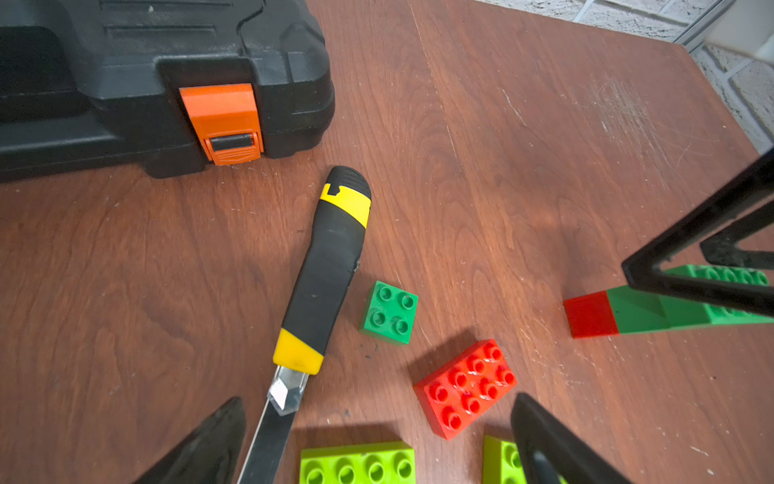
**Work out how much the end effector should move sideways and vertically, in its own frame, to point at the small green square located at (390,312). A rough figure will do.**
1cm right and 3cm down.

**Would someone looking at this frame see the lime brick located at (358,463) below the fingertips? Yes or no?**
Yes.

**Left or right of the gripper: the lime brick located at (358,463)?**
Left.

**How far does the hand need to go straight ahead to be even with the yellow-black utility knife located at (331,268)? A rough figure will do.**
9cm.

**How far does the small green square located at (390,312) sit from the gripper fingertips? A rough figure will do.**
9cm.

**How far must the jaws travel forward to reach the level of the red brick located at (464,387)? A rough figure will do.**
5cm.

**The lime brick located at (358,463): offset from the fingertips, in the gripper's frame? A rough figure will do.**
1cm left, 8cm down and 2cm forward.

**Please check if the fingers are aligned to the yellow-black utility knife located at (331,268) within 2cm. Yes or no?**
No.

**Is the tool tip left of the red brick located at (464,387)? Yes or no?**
Yes.

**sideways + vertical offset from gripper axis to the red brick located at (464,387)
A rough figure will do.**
5cm right and 6cm down.

